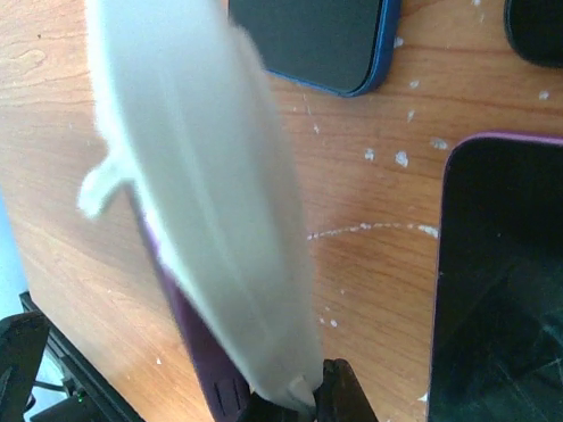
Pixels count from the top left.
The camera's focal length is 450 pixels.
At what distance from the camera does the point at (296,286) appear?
That's 7.6 cm.
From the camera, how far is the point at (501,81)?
Roughly 10.9 cm from the viewpoint.
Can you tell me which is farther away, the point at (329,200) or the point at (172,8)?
The point at (329,200), I'd say.
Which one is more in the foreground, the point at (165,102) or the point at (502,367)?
The point at (165,102) is closer to the camera.
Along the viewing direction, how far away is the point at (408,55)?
Approximately 12.6 cm.
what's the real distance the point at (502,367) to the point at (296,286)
approx 7.9 cm
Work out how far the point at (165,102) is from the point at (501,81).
My estimate is 8.6 cm.
